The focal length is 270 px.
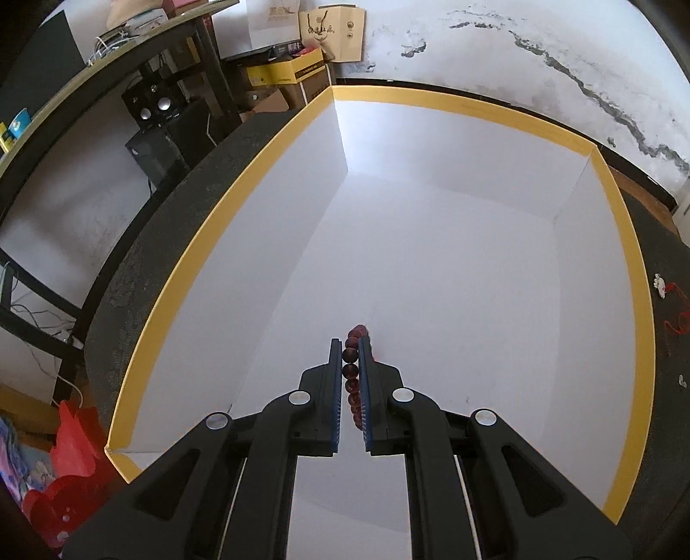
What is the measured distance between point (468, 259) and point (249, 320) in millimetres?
181

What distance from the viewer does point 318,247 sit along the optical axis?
0.762ft

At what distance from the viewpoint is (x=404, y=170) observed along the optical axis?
0.244 metres

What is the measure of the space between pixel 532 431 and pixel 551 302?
109mm

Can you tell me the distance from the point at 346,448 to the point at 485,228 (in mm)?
217

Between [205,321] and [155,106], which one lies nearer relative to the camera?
[205,321]

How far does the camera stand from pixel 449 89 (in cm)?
108.3

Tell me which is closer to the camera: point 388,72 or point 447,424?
point 447,424

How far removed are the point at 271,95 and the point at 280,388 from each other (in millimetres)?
1088

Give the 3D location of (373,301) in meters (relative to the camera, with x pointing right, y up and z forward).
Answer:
(0.021, -0.017, 0.203)

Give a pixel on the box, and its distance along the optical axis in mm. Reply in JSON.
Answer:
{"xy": [475, 108], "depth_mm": 157}

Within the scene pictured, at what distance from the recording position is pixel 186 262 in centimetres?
11.5

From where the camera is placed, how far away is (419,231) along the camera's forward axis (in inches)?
8.96

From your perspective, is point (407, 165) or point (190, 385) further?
point (407, 165)

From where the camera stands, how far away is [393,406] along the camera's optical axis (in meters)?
0.071

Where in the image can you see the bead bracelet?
(352,366)

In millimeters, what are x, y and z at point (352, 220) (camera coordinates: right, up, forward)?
(6, 55, 242)

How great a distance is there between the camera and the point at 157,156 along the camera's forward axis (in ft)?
2.383

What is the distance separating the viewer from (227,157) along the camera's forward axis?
34.8 cm
